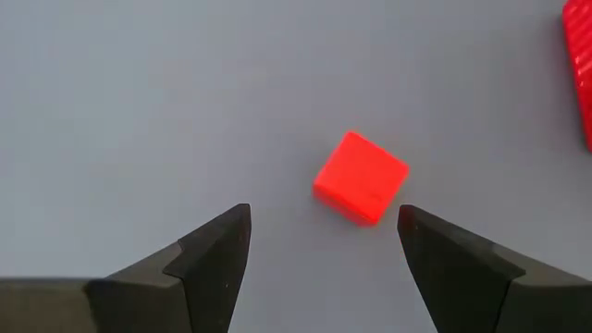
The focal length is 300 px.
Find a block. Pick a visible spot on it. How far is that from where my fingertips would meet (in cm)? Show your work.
Where the fingertips would meet: pixel (326, 221), depth ≈ 11.0 cm
Block: pixel (363, 175), depth ≈ 13.8 cm
Ahead = object depth − fingertip depth = 13.8 − 11.0 = 2.8 cm
Right of the fingertips ≈ 2.0 cm
Down from the fingertips ≈ -1.6 cm
Straight-line distance = √(ahead² + right² + down²) = √(2.8² + 2.0² + (-1.6)²) = 3.8 cm
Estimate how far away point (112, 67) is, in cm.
18.3
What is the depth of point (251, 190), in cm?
16.6
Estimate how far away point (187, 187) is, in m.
0.166
